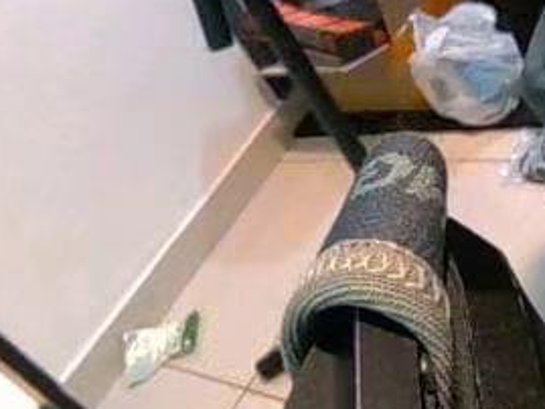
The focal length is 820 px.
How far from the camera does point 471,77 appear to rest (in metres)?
1.439

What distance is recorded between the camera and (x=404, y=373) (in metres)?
0.074

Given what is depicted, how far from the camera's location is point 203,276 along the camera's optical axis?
169.0cm

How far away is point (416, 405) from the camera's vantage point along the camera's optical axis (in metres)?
0.071

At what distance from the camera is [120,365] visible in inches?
63.79

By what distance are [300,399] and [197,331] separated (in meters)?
1.527

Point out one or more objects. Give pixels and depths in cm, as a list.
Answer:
- rolled waistband (377, 233): 8.8 cm

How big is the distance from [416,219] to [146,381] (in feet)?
5.015

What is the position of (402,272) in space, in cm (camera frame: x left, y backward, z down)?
(-1.3, -8.1, 0.7)

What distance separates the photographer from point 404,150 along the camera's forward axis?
0.113 m

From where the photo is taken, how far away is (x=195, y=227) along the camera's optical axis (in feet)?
5.574

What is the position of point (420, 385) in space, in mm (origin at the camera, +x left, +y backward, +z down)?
(-13, -73, 16)

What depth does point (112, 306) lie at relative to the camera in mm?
1608
